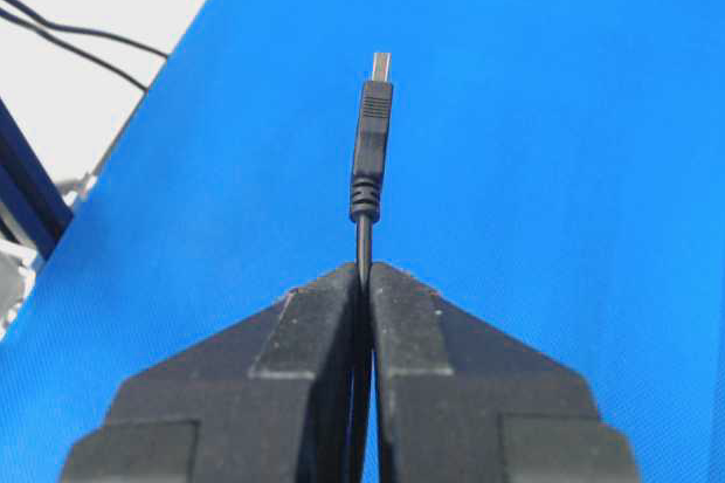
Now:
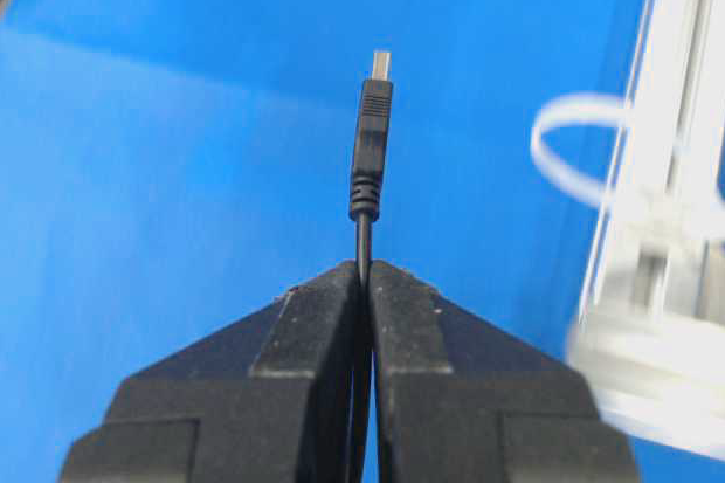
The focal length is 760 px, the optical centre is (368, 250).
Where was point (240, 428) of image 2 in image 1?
on the gripper
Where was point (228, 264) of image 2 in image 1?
out of view
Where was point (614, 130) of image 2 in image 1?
out of view
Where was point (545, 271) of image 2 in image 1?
out of view
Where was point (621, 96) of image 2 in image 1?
out of view
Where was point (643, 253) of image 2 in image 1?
out of view
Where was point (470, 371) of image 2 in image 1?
on the gripper
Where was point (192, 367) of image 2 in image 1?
on the gripper
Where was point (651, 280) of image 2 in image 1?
out of view
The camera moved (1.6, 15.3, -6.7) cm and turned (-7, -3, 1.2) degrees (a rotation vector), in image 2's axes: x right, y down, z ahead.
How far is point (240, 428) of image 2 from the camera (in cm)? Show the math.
Same point in image 1: it moves with the camera, so can't triangulate
Estimated depth ≈ 7.2 cm
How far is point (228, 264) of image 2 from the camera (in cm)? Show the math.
Same point in image 1: out of view, so can't triangulate
Estimated depth ≈ 25.6 cm
